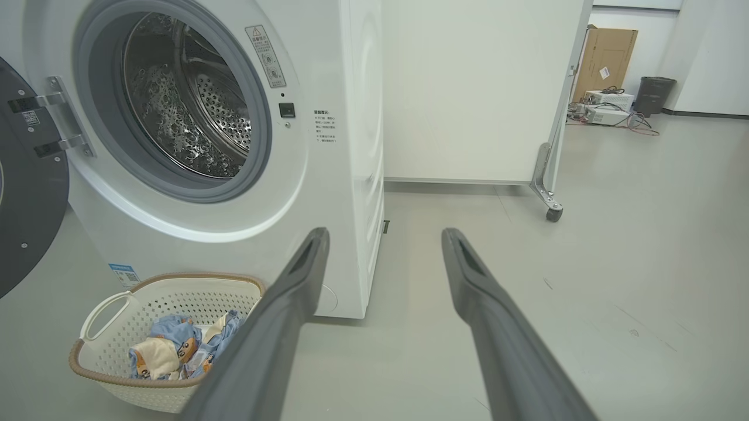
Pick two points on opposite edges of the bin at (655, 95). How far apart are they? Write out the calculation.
Physical size ≈ 24.4 cm
Opposite edges: (639, 87), (666, 101)
Size in the image = √((666 − 639)² + (101 − 87)²) = 30 px
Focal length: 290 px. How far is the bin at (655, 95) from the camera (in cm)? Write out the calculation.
Distance = focal length × physical size / size in the image = 290 × 24.4 / 30 = 235.9 cm
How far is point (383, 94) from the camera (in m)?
0.985
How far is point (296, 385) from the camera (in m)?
0.533
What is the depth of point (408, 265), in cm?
81.4
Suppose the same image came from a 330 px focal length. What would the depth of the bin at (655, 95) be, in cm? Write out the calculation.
Distance = focal length × physical size / size in the image = 330 × 24.4 / 30 = 268.4 cm
